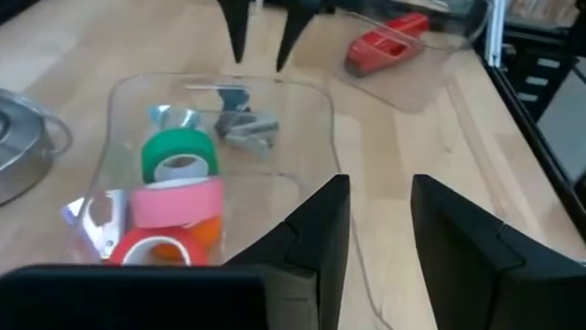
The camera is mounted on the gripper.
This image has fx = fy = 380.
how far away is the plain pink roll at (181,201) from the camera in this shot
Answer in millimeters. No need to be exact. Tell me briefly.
258mm.
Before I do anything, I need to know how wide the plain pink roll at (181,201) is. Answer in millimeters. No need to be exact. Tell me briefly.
Close to 32mm.
